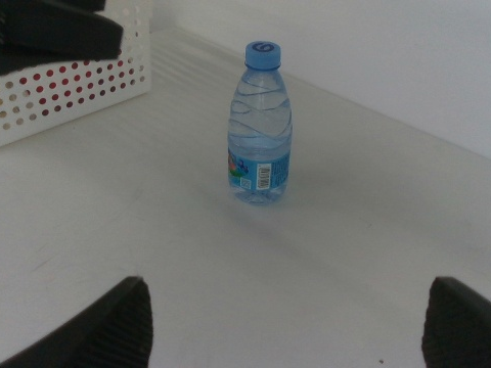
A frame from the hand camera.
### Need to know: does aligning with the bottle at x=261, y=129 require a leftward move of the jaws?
Yes

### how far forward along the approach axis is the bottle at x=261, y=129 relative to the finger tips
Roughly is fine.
It's 32 cm.

